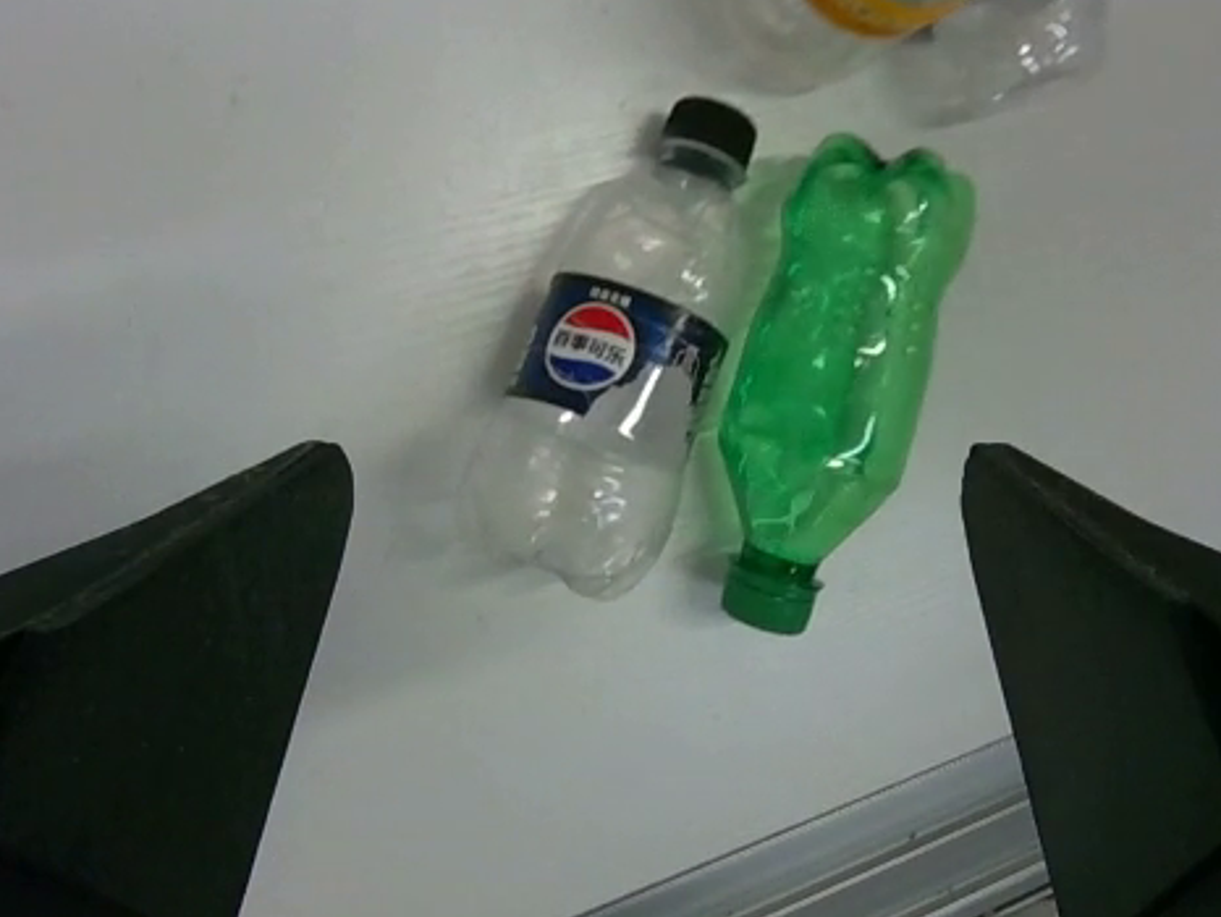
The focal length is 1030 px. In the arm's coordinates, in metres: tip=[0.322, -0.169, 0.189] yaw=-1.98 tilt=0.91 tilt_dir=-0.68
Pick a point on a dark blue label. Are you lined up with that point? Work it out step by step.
Dark blue label: pixel (601, 336)
Going straight down, the gripper lands at: (507, 402)
Gap right in the image: about 0.024 m
Gap up in the image: about 0.018 m
Image right, in the arm's axes = (cos(yaw), sin(yaw)) = (cos(-1.98), sin(-1.98)) = (-0.398, -0.917)
Image up, in the arm's axes = (-sin(yaw), cos(yaw)) = (0.917, -0.398)
Move = gap right * image right + gap up * image up = 0.024 * (-0.398, -0.917) + 0.018 * (0.917, -0.398) = (0.007, -0.029) m
Goal = tip + move = (0.322, -0.169) + (0.007, -0.029) = (0.329, -0.198) m
Distance to move = sqrt(0.007^2 + (-0.029)^2) = 0.030 m
Lined up (within 0.02 m)? 0.030 >= 0.02, so no
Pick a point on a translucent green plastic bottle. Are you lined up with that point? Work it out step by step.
Translucent green plastic bottle: pixel (834, 365)
Going straight down, the gripper lands at: (507, 402)
Gap right in the image: about 0.100 m
Gap up in the image: about 0.008 m
Image right, in the arm's axes = (cos(yaw), sin(yaw)) = (cos(-1.98), sin(-1.98)) = (-0.398, -0.917)
Image up, in the arm's axes = (-sin(yaw), cos(yaw)) = (0.917, -0.398)
Move = gap right * image right + gap up * image up = 0.100 * (-0.398, -0.917) + 0.008 * (0.917, -0.398) = (-0.032, -0.095) m
Goal = tip + move = (0.322, -0.169) + (-0.032, -0.095) = (0.290, -0.264) m
Distance to move = sqrt((-0.032)^2 + (-0.095)^2) = 0.100 m
Lined up (within 0.02 m)? 0.100 >= 0.02, so no
